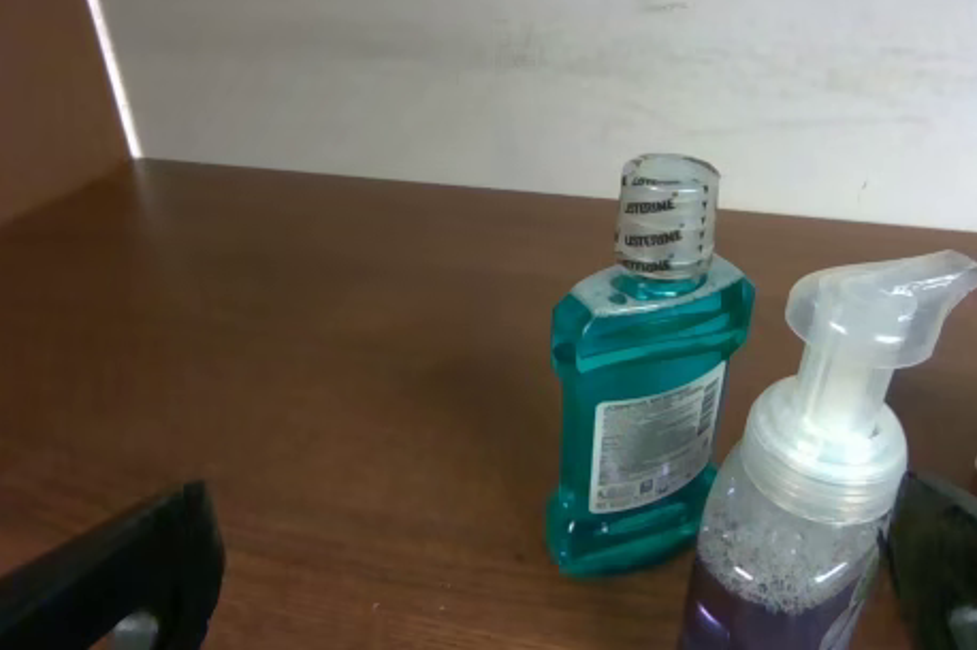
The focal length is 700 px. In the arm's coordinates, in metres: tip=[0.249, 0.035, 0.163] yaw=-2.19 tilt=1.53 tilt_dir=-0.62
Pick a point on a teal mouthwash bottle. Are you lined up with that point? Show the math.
Teal mouthwash bottle: pixel (651, 318)
Going straight down, the gripper lands: below the image
Offset right in the image ≈ 0.030 m
Offset up in the image ≈ 0.123 m
Image right, in the arm's axes = (cos(yaw), sin(yaw)) = (cos(-2.19), sin(-2.19)) = (-0.580, -0.814)
Image up, in the arm's axes = (-sin(yaw), cos(yaw)) = (0.814, -0.580)
Move = offset right · image right + offset up · image up = 0.030 · (-0.580, -0.814) + 0.123 · (0.814, -0.580) = (0.083, -0.096) m
New position = tip + move = (0.249, 0.035) + (0.083, -0.096) = (0.332, -0.061) m
Length of the move = √(0.083² + (-0.096)²) = 0.127 m
Lined up (within 0.02 m)? 0.127 ≥ 0.02, so no
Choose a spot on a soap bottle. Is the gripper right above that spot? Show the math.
Soap bottle: pixel (803, 493)
Going straight down, the gripper lands: below the image
Offset right in the image ≈ 0.063 m
Offset up in the image ≈ 0.058 m
Image right, in the arm's axes = (cos(yaw), sin(yaw)) = (cos(-2.19), sin(-2.19)) = (-0.580, -0.814)
Image up, in the arm's axes = (-sin(yaw), cos(yaw)) = (0.814, -0.580)
Move = offset right · image right + offset up · image up = 0.063 · (-0.580, -0.814) + 0.058 · (0.814, -0.580) = (0.011, -0.085) m
New position = tip + move = (0.249, 0.035) + (0.011, -0.085) = (0.260, -0.050) m
Length of the move = √(0.011² + (-0.085)²) = 0.086 m
Lined up (within 0.02 m)? 0.086 ≥ 0.02, so no
